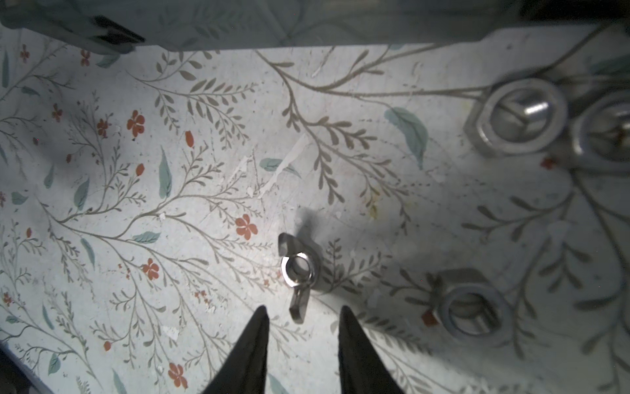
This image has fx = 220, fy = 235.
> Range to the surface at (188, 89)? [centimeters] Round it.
It's roughly 13 cm from the lens.
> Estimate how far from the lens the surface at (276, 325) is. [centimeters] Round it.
The depth is 13 cm.
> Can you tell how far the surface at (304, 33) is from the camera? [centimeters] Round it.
9 cm or so.
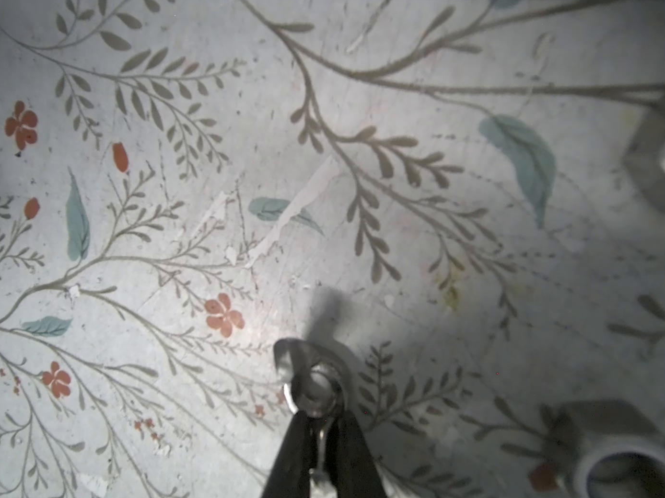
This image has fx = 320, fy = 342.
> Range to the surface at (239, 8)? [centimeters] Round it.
It's roughly 9 cm from the lens.
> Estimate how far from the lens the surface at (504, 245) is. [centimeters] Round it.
The depth is 8 cm.
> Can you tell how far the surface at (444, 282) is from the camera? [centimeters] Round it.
9 cm or so.
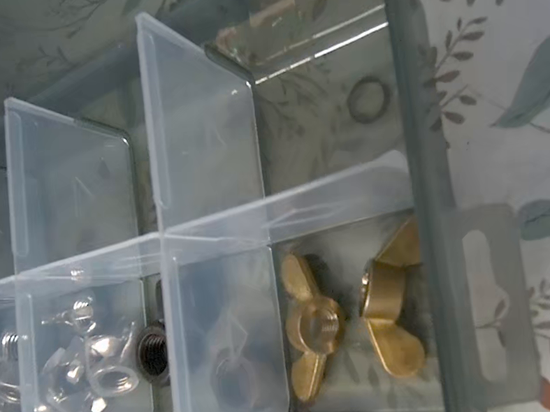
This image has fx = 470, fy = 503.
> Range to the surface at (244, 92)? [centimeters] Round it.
It's roughly 19 cm from the lens.
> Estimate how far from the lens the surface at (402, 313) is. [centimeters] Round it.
The depth is 15 cm.
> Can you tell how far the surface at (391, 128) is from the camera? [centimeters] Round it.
16 cm or so.
